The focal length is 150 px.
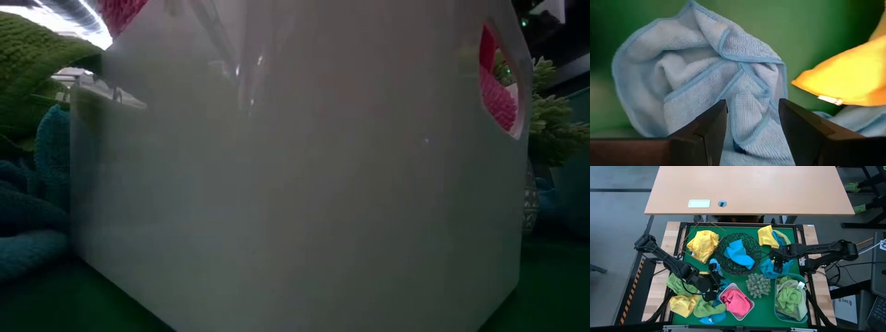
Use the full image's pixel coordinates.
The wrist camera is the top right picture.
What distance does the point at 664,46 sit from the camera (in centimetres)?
13.9

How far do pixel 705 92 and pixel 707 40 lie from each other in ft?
0.17

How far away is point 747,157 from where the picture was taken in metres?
0.15

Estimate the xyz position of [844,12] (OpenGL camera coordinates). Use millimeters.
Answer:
(122, 80, -170)

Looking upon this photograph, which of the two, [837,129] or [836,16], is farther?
[836,16]

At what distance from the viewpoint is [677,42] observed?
141 millimetres

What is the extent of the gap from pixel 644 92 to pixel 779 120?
0.14m

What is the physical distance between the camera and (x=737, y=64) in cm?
14.8

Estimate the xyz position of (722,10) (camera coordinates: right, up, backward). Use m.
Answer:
(-0.016, 0.077, -0.159)

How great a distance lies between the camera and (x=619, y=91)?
135 millimetres

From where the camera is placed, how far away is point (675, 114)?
0.14m

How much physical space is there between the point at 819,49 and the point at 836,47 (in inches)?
0.81

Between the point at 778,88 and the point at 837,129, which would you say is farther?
the point at 778,88

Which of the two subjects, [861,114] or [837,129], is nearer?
[837,129]

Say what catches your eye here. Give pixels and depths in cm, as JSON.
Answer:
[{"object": "blue towel", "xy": [728, 87], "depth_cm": 14.8}]

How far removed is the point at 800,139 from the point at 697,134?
0.05 metres

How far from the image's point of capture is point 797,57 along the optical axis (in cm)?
17.3

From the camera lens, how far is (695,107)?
142 mm
